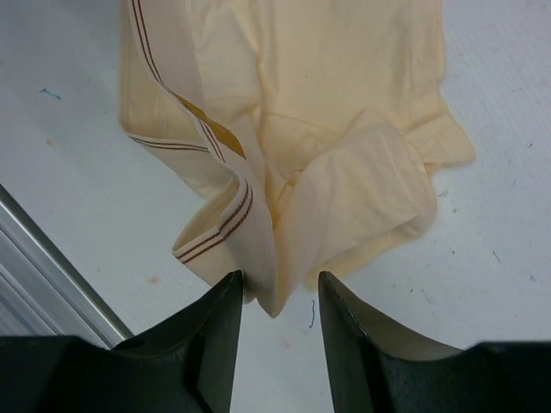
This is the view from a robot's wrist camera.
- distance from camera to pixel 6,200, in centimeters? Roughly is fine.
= 27
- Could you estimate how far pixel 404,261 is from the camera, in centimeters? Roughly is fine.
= 26
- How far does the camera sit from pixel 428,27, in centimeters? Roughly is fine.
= 22
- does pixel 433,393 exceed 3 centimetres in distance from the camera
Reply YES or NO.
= YES
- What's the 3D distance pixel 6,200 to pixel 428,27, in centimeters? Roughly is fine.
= 34
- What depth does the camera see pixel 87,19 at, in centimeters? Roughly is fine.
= 23
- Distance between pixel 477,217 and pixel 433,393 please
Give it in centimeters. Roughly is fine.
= 24
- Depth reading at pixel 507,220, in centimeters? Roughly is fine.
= 24
